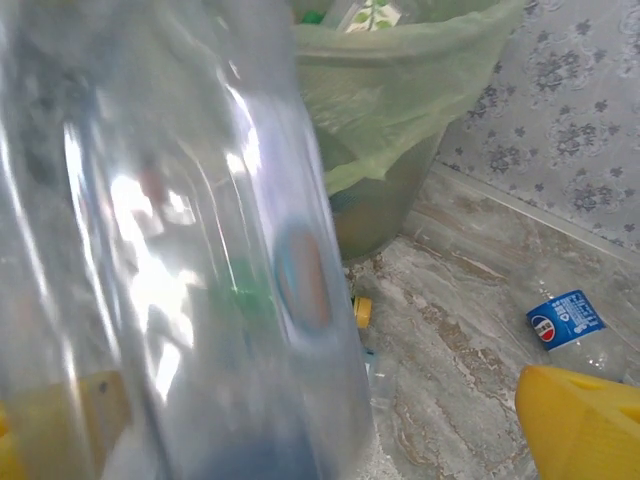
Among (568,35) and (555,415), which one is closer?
(555,415)

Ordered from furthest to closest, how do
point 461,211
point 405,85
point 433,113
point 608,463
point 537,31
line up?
point 461,211
point 537,31
point 433,113
point 405,85
point 608,463

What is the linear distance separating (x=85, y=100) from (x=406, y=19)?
256 millimetres

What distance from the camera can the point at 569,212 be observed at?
1.705 ft

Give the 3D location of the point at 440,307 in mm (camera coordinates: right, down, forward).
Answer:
(133, 75, 435)

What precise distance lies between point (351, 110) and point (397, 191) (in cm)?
14.5

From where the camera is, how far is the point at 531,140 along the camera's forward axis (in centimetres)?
48.1

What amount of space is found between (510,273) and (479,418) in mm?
168

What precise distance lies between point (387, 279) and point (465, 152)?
23.1cm

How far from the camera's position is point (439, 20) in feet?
1.207

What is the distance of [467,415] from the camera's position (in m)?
0.373

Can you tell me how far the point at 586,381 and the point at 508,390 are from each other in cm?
35.5

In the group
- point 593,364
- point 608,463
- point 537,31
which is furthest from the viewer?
point 537,31

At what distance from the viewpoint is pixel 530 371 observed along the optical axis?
3.47 inches

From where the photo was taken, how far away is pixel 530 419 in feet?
0.290

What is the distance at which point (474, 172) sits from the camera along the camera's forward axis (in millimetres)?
561

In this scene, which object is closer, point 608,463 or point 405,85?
point 608,463

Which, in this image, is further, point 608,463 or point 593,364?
point 593,364

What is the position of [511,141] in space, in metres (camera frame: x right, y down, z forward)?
(0.243, -0.127, 0.496)

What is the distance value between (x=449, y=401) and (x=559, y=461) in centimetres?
33.1

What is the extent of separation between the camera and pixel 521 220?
19.99 inches

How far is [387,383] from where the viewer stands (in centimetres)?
33.6

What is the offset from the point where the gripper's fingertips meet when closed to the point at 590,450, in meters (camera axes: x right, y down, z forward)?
(0.047, 0.002, -0.024)

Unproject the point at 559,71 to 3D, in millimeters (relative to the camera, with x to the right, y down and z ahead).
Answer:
(254, -180, 412)

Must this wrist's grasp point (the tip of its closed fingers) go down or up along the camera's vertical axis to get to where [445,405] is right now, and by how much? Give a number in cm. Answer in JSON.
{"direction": "down", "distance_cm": 12.5}

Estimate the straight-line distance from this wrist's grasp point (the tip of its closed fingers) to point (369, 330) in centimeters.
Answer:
33.3

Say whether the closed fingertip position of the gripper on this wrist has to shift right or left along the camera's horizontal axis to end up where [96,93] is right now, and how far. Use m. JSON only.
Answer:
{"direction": "left", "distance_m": 0.056}
